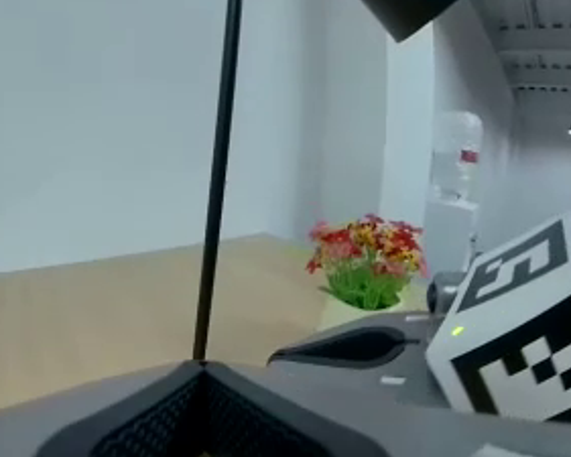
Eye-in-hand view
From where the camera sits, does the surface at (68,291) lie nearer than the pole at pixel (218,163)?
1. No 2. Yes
1
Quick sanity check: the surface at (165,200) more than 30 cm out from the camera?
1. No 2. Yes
2
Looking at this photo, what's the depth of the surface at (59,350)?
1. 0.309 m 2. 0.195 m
1
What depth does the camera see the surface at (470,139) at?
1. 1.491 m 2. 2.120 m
1
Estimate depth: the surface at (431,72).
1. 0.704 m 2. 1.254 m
2
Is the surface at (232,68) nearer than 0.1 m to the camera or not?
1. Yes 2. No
2
